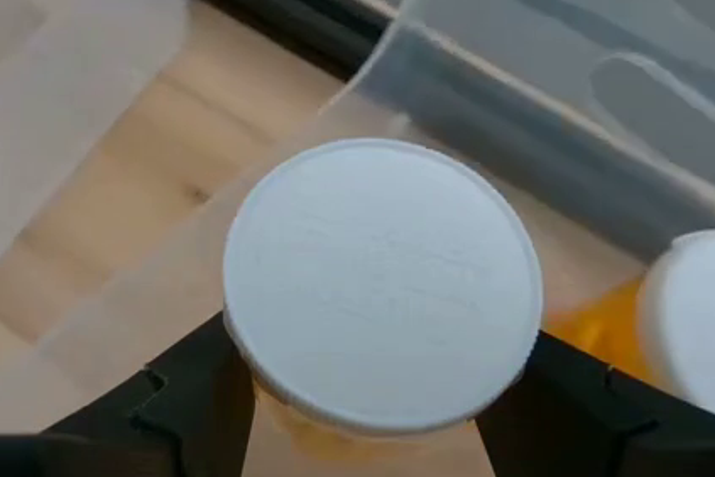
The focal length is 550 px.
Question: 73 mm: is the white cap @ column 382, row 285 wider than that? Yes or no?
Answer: No.

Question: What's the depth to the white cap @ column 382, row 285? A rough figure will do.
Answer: 77 mm.

